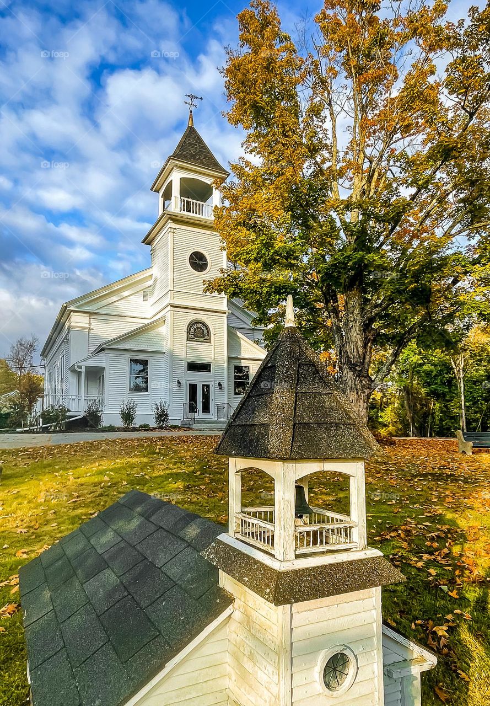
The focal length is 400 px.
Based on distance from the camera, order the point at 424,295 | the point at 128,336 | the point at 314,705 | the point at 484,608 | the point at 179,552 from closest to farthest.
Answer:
the point at 314,705 → the point at 179,552 → the point at 484,608 → the point at 424,295 → the point at 128,336

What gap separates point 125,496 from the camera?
5207 mm

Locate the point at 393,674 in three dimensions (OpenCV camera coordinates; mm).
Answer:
(1127, 2435, 3012)

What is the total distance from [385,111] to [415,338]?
7.35 meters

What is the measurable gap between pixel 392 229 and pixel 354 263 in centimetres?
230

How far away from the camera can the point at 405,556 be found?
239 inches

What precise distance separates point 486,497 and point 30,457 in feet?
41.5

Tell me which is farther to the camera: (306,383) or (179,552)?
(179,552)

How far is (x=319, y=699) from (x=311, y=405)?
1763 mm

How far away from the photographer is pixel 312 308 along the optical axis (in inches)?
572

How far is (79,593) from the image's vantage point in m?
3.48

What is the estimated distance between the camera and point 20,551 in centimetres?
664

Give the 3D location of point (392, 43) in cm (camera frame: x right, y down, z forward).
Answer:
(462, -972, 1249)

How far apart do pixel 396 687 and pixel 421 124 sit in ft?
45.4

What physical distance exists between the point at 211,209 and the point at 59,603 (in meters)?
24.4

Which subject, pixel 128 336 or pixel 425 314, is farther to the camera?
pixel 128 336

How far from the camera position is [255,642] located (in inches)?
98.2

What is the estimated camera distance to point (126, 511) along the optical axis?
4.65 metres

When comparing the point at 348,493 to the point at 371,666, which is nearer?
the point at 371,666

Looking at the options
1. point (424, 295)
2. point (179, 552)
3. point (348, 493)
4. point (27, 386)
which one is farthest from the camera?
point (27, 386)

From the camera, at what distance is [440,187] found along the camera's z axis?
1231 cm

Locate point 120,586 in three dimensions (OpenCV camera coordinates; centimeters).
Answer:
(-102, 191, 326)

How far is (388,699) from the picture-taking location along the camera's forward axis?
9.99 feet
